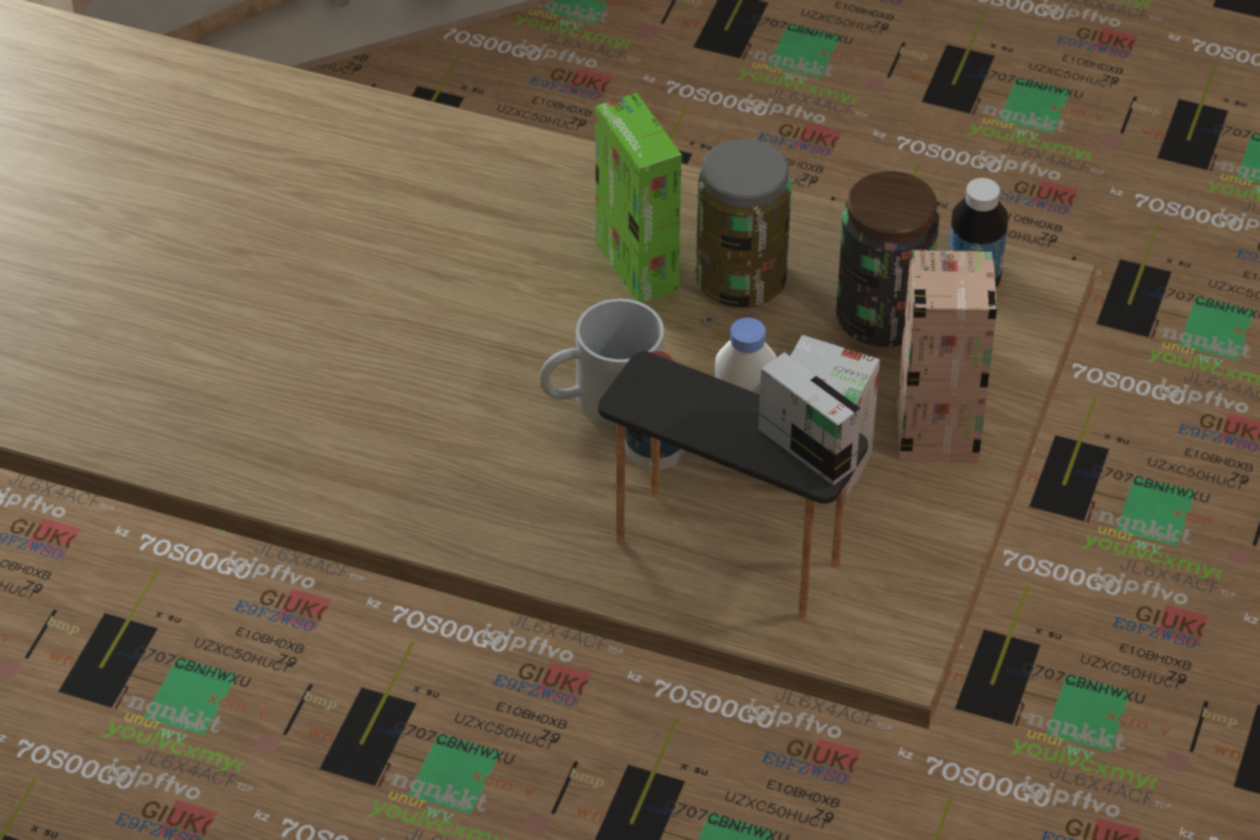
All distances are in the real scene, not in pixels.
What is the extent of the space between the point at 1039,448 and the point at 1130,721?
417 millimetres

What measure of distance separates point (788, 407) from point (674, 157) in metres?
0.36

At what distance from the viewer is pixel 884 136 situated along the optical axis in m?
4.46

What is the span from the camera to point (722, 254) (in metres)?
3.11

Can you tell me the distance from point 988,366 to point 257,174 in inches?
30.35

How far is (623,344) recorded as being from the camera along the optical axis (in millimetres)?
3087

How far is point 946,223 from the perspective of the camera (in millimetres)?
4354

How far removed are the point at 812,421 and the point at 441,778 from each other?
113.3 centimetres

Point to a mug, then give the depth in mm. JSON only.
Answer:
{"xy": [604, 351], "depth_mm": 3090}

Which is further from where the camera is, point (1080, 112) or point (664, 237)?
point (1080, 112)

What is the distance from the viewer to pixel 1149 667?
12.700 feet

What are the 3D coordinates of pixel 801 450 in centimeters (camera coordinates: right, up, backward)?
(14.1, -2.5, -279.7)

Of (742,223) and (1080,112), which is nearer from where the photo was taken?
(742,223)

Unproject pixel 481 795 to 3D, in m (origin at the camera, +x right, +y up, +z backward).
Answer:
(-0.163, -0.412, -3.747)

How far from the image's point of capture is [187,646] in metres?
3.88

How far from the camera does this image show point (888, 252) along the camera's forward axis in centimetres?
302.9

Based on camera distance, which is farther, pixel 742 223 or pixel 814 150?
pixel 814 150

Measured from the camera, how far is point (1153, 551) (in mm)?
3987
